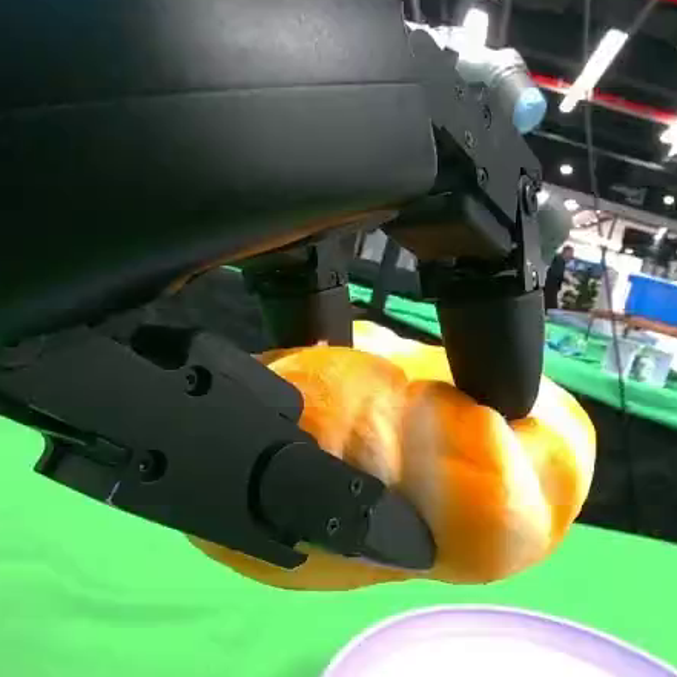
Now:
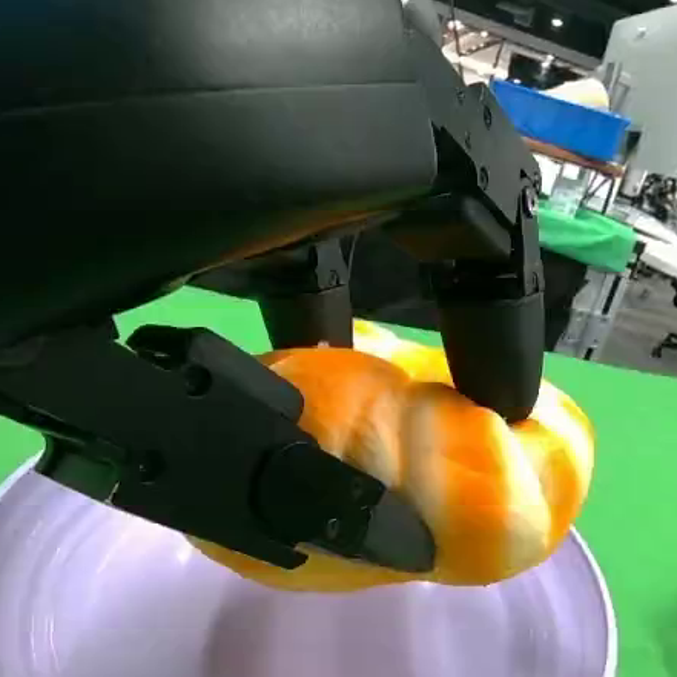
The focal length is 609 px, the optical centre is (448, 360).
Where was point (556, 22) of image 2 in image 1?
[668, 199]
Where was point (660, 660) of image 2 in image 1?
out of view
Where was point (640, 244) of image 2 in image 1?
out of view
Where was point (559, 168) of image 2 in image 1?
out of view
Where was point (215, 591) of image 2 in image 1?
out of view
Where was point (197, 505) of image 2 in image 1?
on the gripper
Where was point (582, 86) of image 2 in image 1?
out of view
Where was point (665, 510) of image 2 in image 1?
out of view
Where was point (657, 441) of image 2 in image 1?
out of view
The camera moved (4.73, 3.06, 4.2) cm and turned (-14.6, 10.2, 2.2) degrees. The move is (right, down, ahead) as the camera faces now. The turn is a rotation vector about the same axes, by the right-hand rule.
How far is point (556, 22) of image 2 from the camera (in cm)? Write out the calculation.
Match in image 1: (668, 199)
Lens distortion: small
Corrected for the turn = (668, 199) rotated by (14.6, -10.2, -2.2) degrees = (558, 22)
Shift in x = 558 - 556 = 2 px, too small to triangulate
Depth by eye ≈ 553.4 cm
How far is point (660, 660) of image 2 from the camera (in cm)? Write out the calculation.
Match in image 1: out of view, so can't triangulate
Depth by eye ≈ 22.1 cm
